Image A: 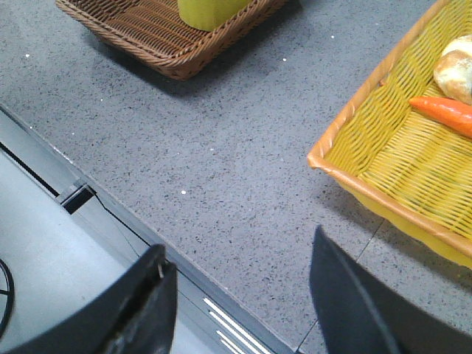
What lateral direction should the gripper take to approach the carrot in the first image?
right
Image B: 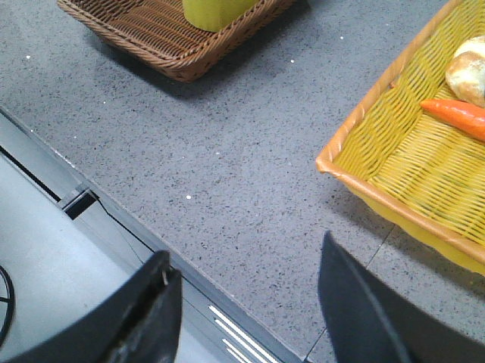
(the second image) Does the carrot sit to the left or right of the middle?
right
